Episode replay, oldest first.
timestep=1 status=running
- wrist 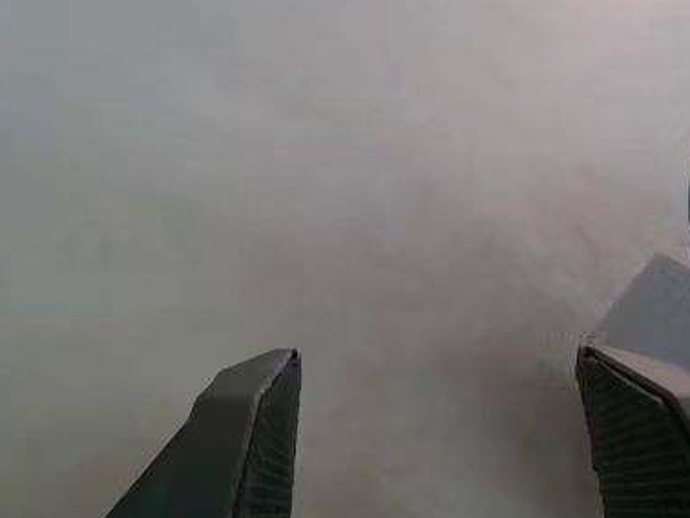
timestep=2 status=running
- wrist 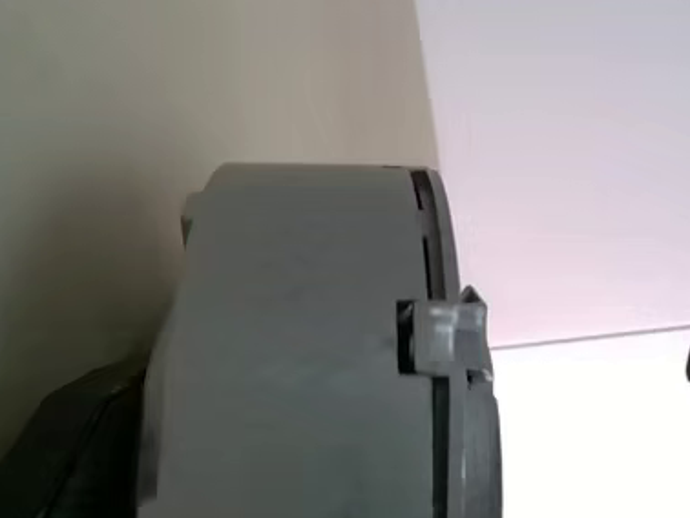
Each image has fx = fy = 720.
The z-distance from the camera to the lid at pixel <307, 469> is 6.8 centimeters.
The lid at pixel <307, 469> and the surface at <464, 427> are 1.6 centimeters apart.
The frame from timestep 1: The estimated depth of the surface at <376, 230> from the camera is 19.1 centimeters.
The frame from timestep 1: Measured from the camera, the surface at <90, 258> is 15.2 centimeters away.
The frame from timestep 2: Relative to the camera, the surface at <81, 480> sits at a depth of 6.8 centimeters.
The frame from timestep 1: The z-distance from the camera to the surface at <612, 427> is 8.8 centimeters.
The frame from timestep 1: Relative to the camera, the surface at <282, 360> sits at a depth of 9.4 centimeters.
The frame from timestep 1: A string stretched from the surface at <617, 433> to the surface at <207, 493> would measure 5.0 centimeters.
